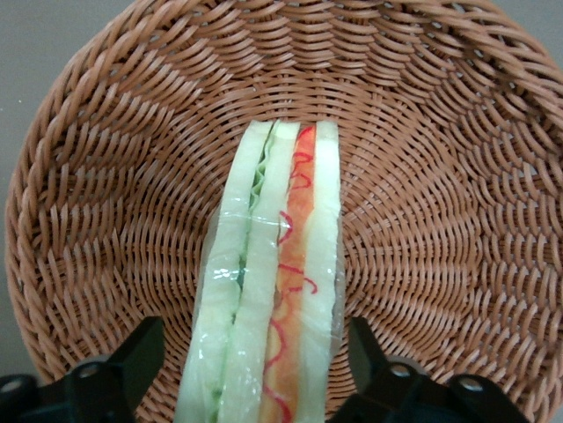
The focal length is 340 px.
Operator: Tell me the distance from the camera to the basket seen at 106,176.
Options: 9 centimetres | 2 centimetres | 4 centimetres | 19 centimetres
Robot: 19 centimetres
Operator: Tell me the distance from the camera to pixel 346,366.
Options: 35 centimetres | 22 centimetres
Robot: 22 centimetres
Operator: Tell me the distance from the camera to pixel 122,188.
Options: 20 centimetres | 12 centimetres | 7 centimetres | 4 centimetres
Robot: 20 centimetres
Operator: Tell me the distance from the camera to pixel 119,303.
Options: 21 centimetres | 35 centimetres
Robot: 21 centimetres
